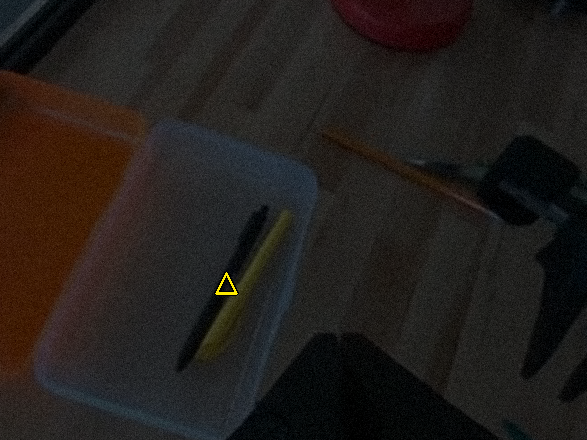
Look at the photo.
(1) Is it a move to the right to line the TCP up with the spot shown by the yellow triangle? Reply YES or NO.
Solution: NO.
